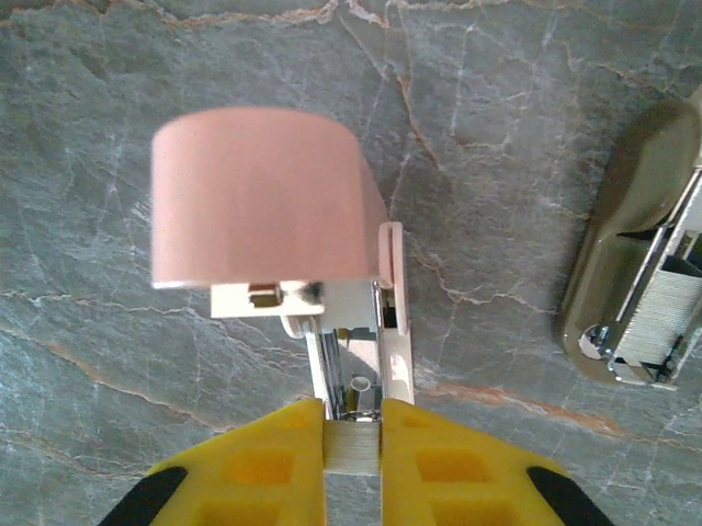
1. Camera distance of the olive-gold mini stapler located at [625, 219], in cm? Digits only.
8.8
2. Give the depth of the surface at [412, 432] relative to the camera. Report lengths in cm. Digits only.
7.5
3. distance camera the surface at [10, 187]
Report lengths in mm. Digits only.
118
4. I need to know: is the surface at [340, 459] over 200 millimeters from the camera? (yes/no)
no
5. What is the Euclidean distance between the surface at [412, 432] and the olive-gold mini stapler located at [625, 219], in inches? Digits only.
2.4
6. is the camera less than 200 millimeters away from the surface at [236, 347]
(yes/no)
yes
